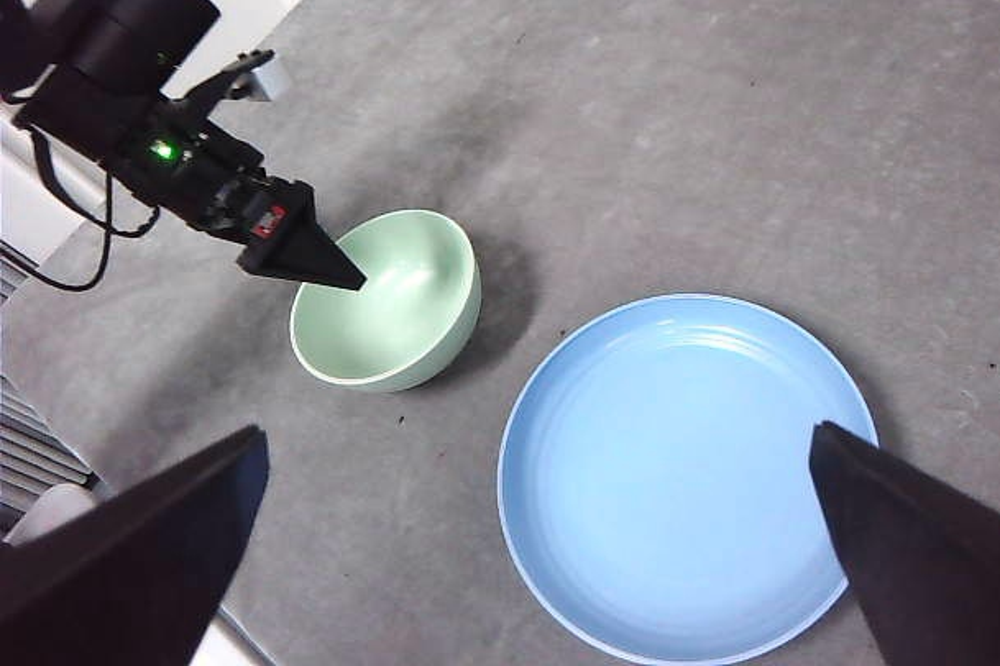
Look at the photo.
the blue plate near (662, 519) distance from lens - 39 centimeters.
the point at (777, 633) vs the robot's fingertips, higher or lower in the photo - Lower.
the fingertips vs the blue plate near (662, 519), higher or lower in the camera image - Higher.
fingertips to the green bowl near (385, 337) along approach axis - 37 centimeters.
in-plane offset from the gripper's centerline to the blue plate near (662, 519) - Right: 6 centimeters; down: 19 centimeters.
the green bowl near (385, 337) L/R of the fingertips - Left.
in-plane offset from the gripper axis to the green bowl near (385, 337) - Left: 11 centimeters; down: 16 centimeters.
